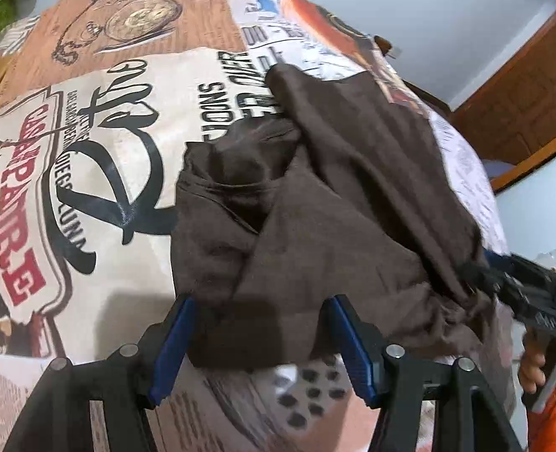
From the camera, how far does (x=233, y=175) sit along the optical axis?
0.453ft

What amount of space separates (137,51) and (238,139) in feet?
0.86

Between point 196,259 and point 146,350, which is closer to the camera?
point 146,350

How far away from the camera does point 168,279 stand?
12.3 centimetres

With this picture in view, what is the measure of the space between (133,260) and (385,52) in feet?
3.20

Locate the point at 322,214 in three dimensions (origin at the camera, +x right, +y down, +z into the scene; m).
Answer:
(0.023, -0.006, 0.133)

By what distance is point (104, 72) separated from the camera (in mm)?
225

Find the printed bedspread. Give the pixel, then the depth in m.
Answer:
(64,153), 0.135 m

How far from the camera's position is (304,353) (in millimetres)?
117

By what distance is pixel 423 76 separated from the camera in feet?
5.02

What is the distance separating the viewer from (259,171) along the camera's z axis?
0.453ft

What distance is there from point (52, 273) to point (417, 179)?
0.867 ft

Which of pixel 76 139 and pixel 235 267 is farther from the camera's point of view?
pixel 76 139

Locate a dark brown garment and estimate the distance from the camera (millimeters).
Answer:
(304, 199), 133 millimeters

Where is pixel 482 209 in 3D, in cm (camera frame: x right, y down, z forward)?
(26.0, -2.4, 25.2)

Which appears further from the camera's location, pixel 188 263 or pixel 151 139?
pixel 151 139

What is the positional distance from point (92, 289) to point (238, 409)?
3.91 inches

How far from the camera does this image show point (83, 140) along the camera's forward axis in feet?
0.47

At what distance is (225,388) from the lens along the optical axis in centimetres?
10.8
